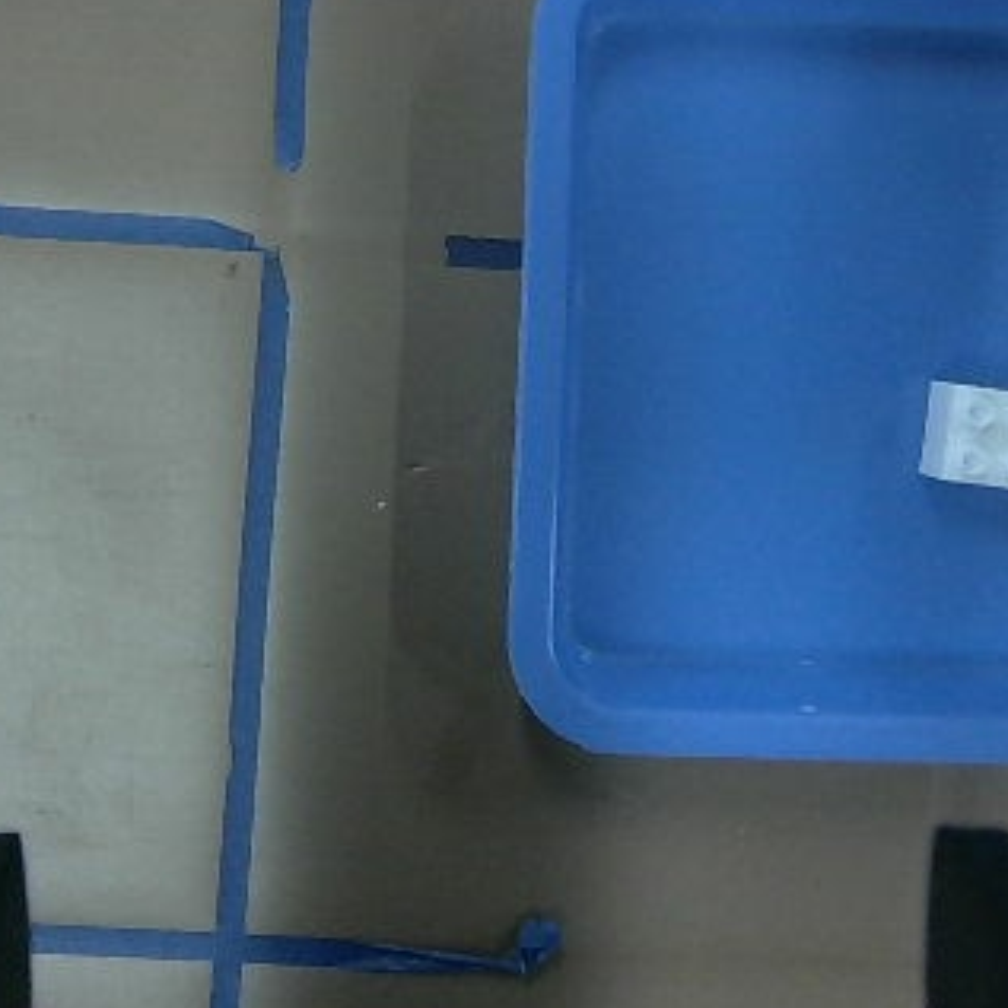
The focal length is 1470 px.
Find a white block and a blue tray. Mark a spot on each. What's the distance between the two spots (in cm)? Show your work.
White block: pixel (987, 437), depth ≈ 48.9 cm
Blue tray: pixel (847, 170), depth ≈ 50.6 cm
Offset in the image plane ≈ 9.9 cm
Depth offset = 50.6 − 48.9 = 1.7 cm
Straight-line distance = √(offset in the image plane² + depth offset²) = √(9.9² + 1.7²) = 10.0 cm
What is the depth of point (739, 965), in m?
0.509
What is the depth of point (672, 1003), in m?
0.509
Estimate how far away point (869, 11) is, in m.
0.501
